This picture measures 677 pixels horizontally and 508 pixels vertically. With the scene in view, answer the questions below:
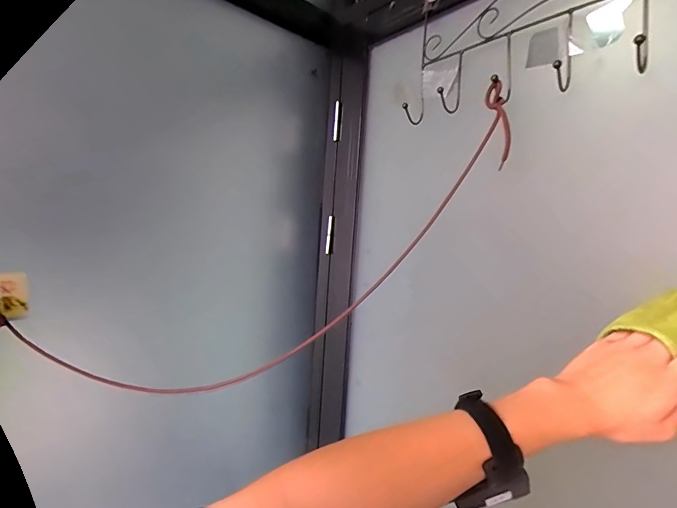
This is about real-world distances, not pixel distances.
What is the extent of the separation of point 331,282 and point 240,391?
0.30 m

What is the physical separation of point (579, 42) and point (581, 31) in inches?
0.43

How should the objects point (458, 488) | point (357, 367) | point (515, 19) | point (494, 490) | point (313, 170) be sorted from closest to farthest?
point (458, 488) < point (494, 490) < point (515, 19) < point (357, 367) < point (313, 170)

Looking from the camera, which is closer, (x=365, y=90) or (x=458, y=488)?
(x=458, y=488)

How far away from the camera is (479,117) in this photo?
0.55 metres

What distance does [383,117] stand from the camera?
0.68m

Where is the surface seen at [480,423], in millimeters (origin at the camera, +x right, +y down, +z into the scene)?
(121, 144, 337)

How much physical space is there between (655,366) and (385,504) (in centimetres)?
25.8

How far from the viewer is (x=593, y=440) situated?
666mm

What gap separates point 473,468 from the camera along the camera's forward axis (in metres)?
0.31

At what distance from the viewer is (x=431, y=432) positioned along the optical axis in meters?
0.33

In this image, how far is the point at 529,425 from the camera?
12.97 inches

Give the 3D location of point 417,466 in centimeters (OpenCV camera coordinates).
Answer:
(6.2, 16.6, 30.8)

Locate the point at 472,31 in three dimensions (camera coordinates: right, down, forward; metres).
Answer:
(0.183, -0.304, 0.530)

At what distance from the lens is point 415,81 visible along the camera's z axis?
0.61 m

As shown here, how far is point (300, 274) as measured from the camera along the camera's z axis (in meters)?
0.84

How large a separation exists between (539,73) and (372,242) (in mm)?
343

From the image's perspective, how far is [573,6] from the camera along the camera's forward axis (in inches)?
17.17

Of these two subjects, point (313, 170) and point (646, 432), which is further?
point (313, 170)

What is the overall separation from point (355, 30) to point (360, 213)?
0.34m

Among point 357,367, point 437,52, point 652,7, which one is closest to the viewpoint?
point 652,7

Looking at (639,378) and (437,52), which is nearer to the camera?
(639,378)

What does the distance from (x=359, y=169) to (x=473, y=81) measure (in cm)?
24.7
